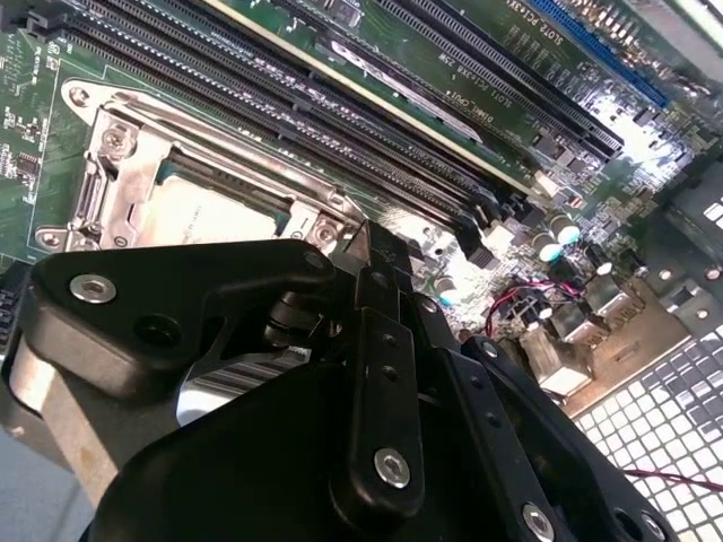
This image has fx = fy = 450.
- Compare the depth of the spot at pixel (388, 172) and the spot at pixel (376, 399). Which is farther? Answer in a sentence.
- Between the spot at pixel (388, 172) and the spot at pixel (376, 399), the more distant from the lens is the spot at pixel (388, 172).
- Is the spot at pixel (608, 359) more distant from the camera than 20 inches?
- no
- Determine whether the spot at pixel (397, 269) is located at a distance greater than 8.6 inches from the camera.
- no
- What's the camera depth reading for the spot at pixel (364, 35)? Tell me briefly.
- The depth of the spot at pixel (364, 35) is 4.8 inches.
